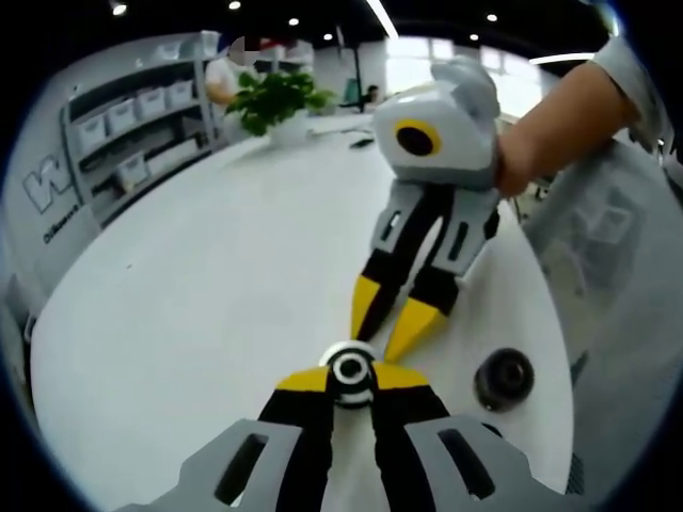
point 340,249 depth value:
23.6 centimetres
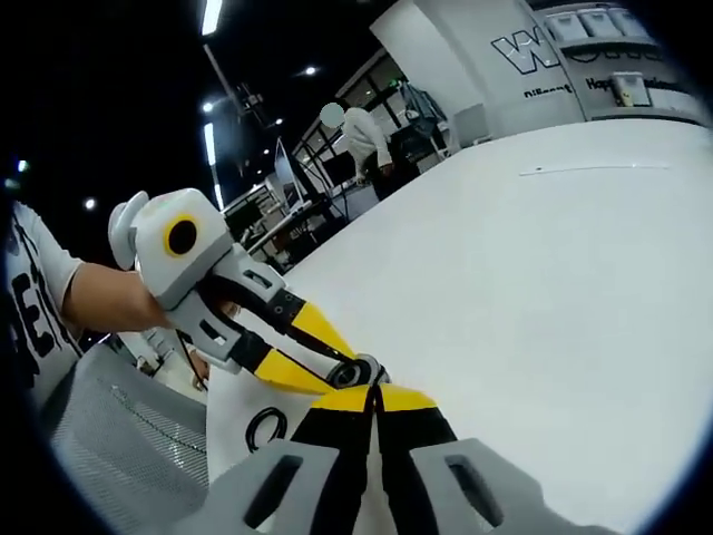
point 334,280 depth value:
35.4 centimetres
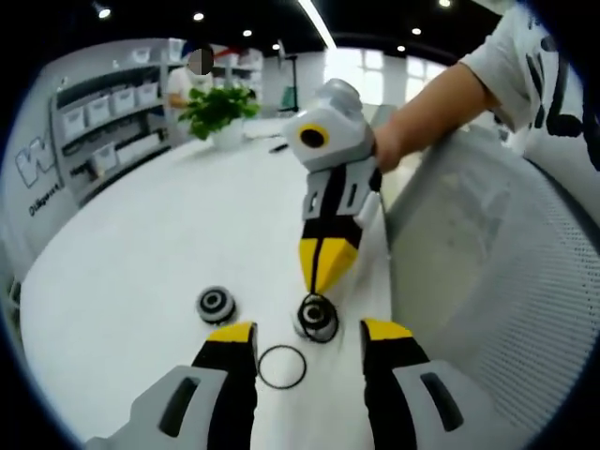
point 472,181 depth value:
16.5 centimetres
